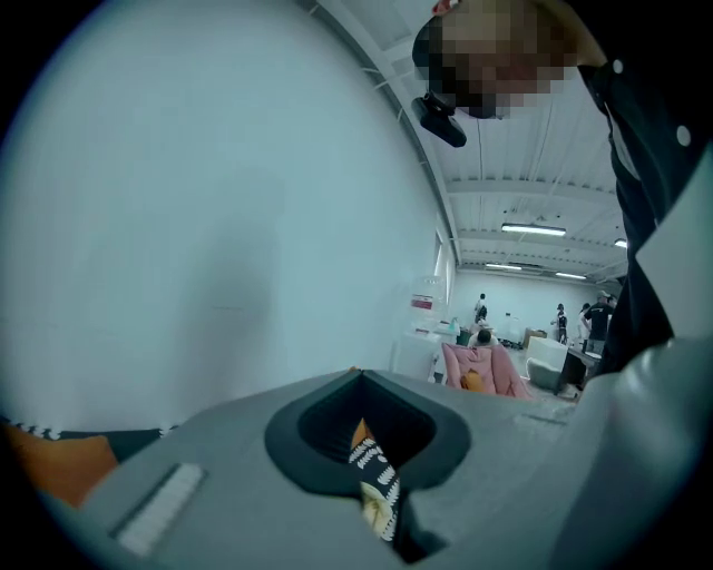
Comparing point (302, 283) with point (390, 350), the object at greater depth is point (390, 350).
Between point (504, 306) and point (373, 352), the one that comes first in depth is point (373, 352).
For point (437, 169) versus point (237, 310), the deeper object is point (437, 169).
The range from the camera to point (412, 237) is 1.56 m.
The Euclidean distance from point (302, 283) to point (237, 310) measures 0.25 m.
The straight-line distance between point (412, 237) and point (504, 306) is 4.97 m.
